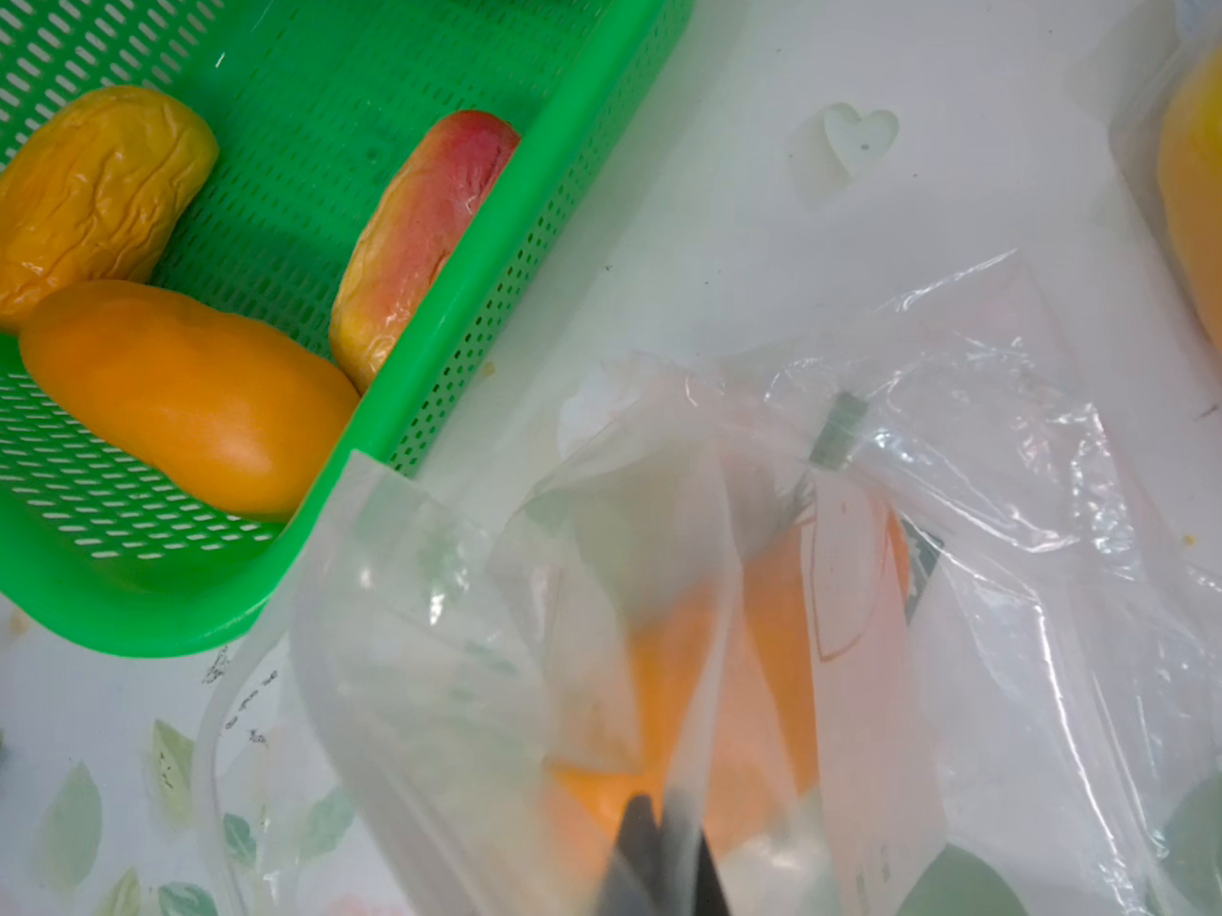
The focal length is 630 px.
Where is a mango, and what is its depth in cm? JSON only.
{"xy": [103, 178], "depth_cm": 26.2}
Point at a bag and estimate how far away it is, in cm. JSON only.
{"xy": [991, 689], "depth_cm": 24.6}
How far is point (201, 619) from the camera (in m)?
0.188
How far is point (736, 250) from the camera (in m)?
0.282
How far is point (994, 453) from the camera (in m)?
0.255
